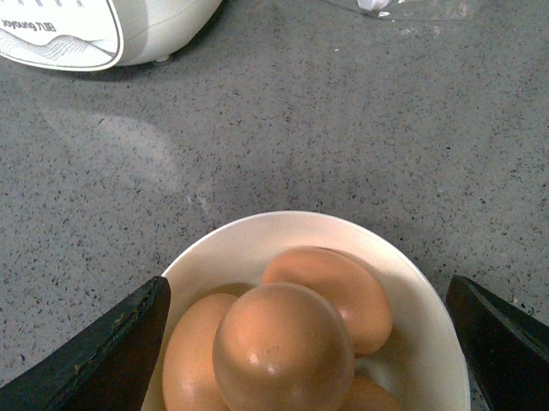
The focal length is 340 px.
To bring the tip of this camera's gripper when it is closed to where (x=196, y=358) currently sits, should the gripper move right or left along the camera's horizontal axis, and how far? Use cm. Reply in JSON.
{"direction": "left", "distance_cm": 3.6}

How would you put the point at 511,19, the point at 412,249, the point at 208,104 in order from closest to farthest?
the point at 412,249
the point at 208,104
the point at 511,19

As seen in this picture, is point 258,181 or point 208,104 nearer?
point 258,181

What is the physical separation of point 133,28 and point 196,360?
0.223 metres

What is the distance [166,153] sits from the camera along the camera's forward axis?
0.236 meters

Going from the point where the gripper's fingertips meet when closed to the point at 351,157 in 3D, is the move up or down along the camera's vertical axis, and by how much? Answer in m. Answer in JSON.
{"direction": "up", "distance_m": 0.056}

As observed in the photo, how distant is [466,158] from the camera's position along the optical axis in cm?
21.0

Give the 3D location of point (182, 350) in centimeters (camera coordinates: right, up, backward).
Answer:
(-3.4, -5.1, -12.4)

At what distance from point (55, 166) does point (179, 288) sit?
0.169 m

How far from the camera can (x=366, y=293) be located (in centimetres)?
12.9

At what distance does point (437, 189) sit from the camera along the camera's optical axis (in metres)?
0.200

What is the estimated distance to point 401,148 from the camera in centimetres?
22.0

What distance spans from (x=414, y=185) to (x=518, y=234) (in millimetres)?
59

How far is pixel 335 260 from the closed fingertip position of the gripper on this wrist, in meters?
0.039

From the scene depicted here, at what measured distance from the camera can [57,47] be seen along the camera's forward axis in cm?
24.8

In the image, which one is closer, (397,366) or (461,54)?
(397,366)

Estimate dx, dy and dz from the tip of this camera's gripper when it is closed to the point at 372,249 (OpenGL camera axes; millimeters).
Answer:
(30, 7, -33)

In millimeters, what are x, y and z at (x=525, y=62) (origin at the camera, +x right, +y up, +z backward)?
(188, 111, -254)

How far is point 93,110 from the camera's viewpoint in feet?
0.890

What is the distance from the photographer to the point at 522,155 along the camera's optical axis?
0.682ft

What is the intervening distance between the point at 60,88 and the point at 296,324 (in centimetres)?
31.0

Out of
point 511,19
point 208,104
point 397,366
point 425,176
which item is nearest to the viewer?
point 397,366

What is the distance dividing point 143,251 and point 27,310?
0.220ft

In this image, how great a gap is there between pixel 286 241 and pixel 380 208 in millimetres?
76

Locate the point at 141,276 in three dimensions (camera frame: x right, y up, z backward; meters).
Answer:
(-0.074, -0.037, -0.187)

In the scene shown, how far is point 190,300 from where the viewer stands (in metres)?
0.140

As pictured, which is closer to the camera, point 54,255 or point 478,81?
point 54,255
